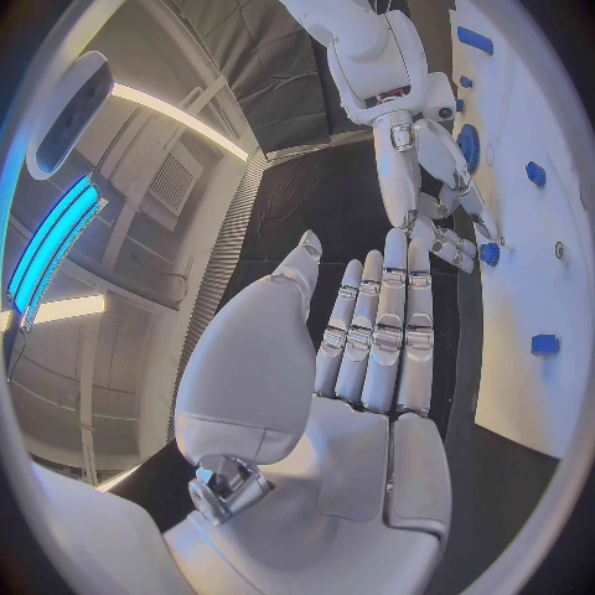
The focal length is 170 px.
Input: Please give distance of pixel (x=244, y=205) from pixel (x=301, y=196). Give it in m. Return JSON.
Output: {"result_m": 0.68}
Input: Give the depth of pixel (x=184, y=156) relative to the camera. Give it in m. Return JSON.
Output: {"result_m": 1.33}
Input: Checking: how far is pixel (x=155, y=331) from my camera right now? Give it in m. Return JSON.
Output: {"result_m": 1.38}
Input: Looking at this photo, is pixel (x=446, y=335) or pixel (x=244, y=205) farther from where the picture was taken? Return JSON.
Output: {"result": "pixel (x=244, y=205)"}
